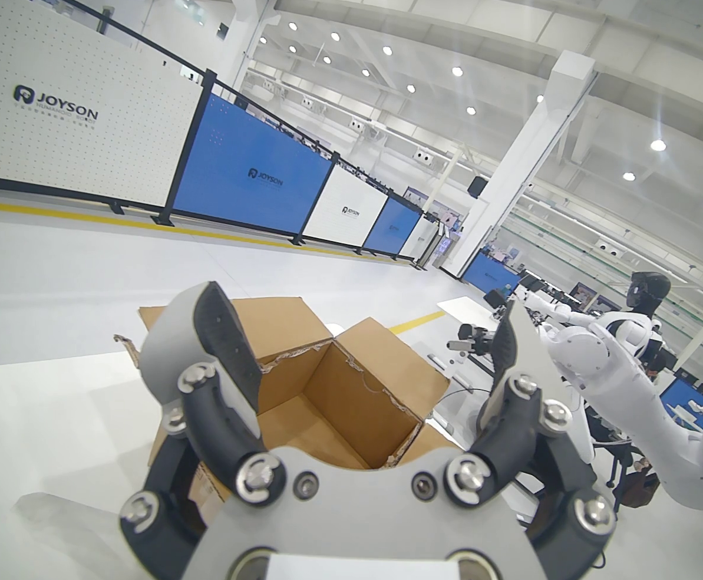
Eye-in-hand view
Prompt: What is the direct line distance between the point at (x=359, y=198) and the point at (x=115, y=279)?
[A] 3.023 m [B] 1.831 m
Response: [A]

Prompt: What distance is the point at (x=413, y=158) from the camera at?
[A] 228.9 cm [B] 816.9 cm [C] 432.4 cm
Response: [B]

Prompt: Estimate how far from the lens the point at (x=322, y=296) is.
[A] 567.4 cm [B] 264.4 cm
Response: [B]

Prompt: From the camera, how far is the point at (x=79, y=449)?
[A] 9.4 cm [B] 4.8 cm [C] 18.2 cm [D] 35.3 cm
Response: [D]

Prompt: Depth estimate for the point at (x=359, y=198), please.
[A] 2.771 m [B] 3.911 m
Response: [B]

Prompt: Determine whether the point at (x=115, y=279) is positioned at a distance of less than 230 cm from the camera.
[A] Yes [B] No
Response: [A]

